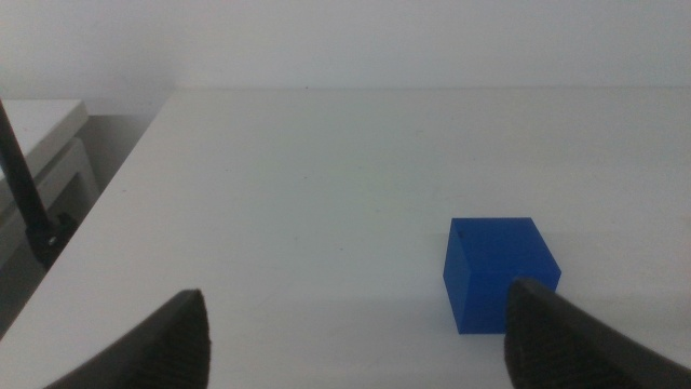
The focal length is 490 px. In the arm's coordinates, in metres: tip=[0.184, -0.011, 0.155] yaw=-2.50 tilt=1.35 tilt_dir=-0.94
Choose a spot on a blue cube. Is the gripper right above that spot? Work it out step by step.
Blue cube: pixel (501, 273)
Spot straight below the gripper: below the picture
Offset right in the picture: about 0.083 m
Offset up in the picture: about 0.116 m
Picture right, in the arm's axes = (cos(yaw), sin(yaw)) = (cos(-2.50), sin(-2.50)) = (-0.801, -0.598)
Picture up, in the arm's axes = (-sin(yaw), cos(yaw)) = (0.598, -0.801)
Move = offset right * picture right + offset up * picture up = 0.083 * (-0.801, -0.598) + 0.116 * (0.598, -0.801) = (0.003, -0.143) m
Target = tip + move = (0.184, -0.011) + (0.003, -0.143) = (0.187, -0.154) m
Distance to move = sqrt(0.003^2 + (-0.143)^2) = 0.143 m
Lined up (within 0.02 m)? 0.143 >= 0.02, so no
